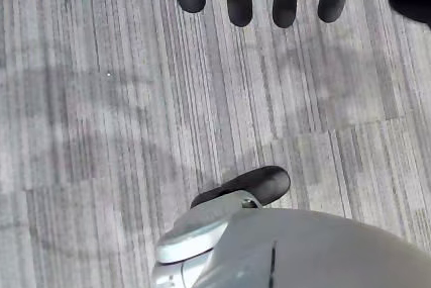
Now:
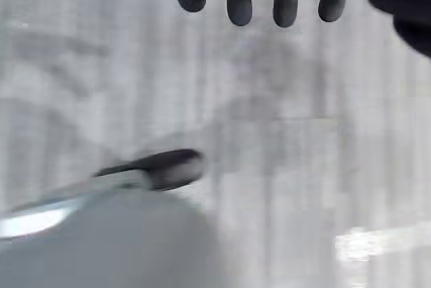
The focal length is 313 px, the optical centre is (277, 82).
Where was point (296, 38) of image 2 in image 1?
[353, 41]
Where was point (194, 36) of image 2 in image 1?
[254, 58]
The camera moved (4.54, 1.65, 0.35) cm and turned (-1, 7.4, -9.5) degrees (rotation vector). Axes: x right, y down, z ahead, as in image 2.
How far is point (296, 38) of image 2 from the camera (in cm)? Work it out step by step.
In image 1: (353, 41)
Lens distortion: small
Corrected for the turn = (353, 41) rotated by (1, -7.4, 9.5) degrees = (318, 46)
Shift in x = 318 - 296 = 22 px
Pixels from centre = 318 - 277 = 41 px
Depth = (focal length * move right - pixels from centre * move ahead) / shift = (313 * 4.54 - 41 * 0.35) / 22 = (1421.02 - 14.35) / 22 = 1406.67 / 22 = 63.9 cm
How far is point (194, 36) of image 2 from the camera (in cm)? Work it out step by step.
In image 1: (254, 58)
Lens distortion: small
Corrected for the turn = (254, 58) rotated by (1, -7.4, 9.5) degrees = (218, 45)
Shift in x = 218 - 194 = 24 px
Pixels from centre = 218 - 277 = -59 px
Depth = (focal length * move right - pixels from centre * move ahead) / shift = (313 * 4.54 - (-59) * 0.35) / 24 = (1421.02 - (-20.65)) / 24 = 1441.67 / 24 = 60.1 cm
